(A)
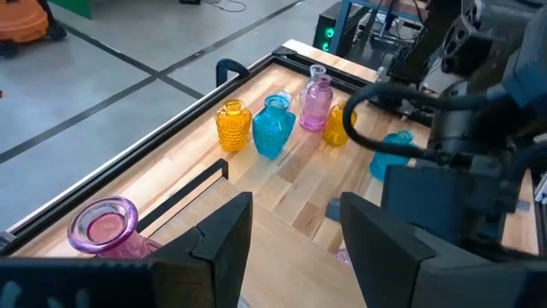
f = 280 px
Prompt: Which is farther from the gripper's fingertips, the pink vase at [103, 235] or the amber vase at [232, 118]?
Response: amber vase

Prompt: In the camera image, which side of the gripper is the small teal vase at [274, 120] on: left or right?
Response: left

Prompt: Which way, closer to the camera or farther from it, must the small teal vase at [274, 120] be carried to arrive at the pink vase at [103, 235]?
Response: closer

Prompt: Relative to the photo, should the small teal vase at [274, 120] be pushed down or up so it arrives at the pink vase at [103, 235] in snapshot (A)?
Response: down

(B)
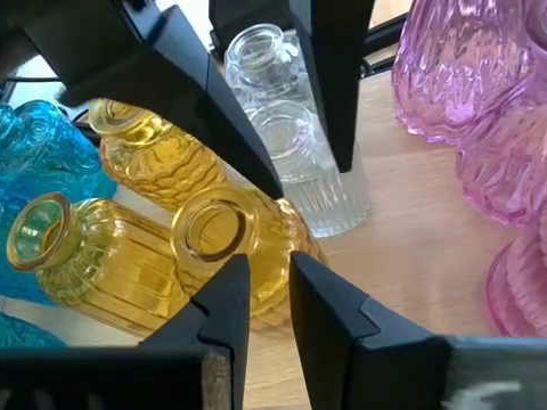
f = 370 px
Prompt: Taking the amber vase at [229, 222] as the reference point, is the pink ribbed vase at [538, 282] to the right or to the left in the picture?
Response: right

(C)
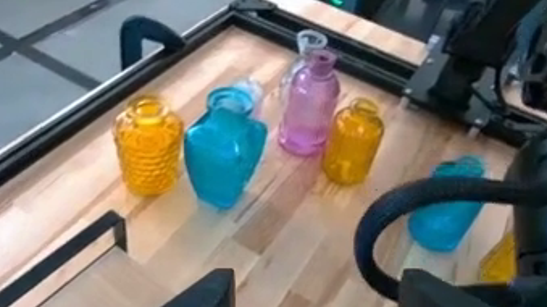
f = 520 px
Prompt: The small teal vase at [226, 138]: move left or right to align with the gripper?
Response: right

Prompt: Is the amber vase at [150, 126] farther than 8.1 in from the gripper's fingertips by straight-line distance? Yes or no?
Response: yes

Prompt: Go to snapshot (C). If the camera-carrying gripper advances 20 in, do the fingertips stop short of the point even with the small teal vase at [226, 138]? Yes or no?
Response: no

